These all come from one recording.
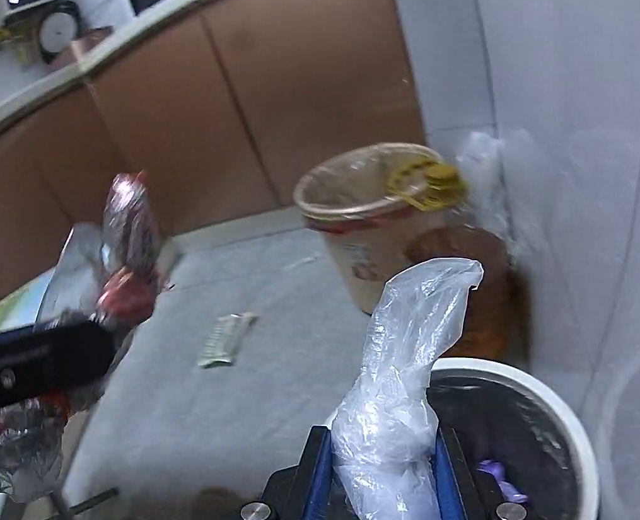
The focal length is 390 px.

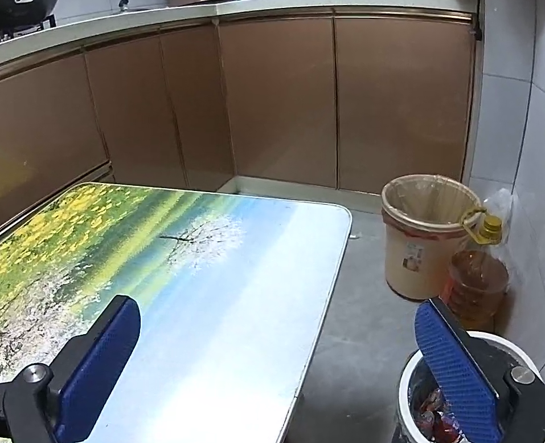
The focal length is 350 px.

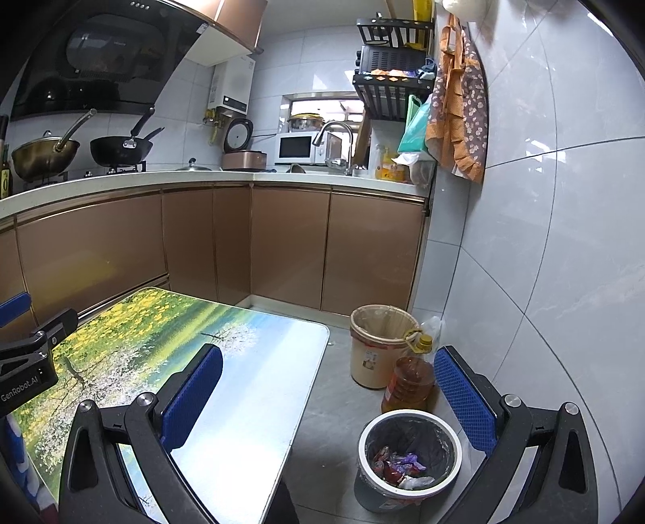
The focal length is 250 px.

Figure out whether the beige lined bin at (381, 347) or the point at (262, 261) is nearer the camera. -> The beige lined bin at (381, 347) sits closer.
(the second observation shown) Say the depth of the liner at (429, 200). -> It's roughly 945mm from the lens.
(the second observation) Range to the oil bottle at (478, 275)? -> 670mm, roughly.
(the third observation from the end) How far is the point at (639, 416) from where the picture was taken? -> I'd say 151mm.
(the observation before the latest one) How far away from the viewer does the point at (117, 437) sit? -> That's 237mm.
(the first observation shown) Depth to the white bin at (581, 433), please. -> Depth: 232mm.
